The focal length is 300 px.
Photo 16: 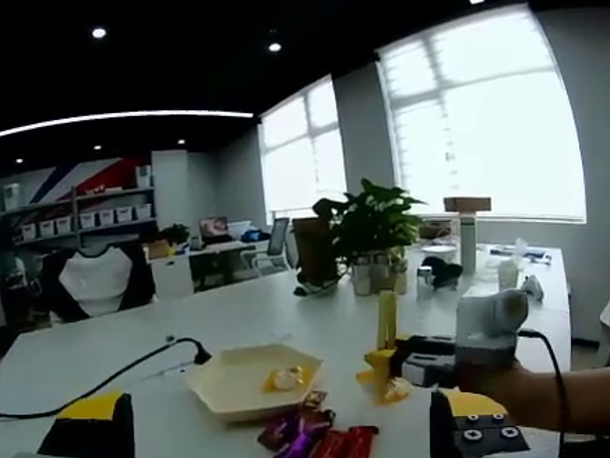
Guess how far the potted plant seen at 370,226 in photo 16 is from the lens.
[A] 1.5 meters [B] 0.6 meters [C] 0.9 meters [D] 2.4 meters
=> C
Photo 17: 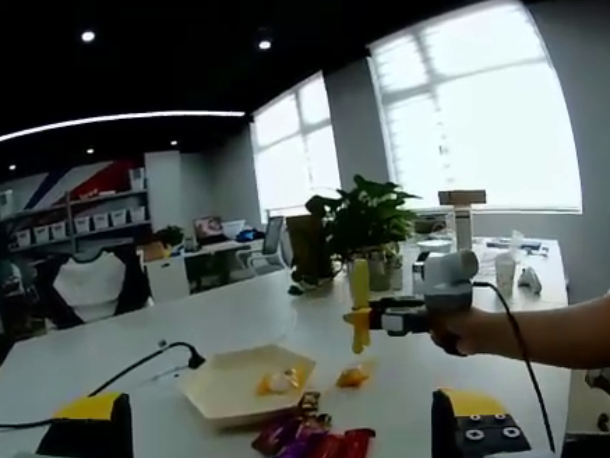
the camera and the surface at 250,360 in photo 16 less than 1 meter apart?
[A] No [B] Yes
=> B
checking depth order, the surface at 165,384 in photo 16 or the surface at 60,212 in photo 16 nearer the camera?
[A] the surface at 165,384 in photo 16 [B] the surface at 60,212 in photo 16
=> A
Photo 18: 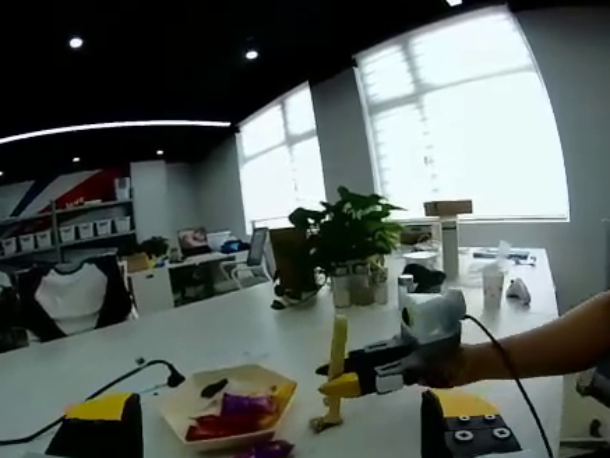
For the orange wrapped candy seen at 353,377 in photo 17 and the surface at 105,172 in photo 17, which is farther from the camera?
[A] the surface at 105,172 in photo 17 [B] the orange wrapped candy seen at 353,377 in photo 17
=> A
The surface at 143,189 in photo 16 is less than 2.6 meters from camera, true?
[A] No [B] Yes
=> A
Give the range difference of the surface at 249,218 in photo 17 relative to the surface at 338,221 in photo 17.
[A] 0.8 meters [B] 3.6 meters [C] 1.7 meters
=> B
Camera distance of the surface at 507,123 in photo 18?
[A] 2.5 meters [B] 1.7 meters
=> B
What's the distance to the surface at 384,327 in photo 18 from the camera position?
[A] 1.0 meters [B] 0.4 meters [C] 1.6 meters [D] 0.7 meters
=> D
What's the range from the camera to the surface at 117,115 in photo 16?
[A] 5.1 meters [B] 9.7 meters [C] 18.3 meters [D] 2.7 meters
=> D
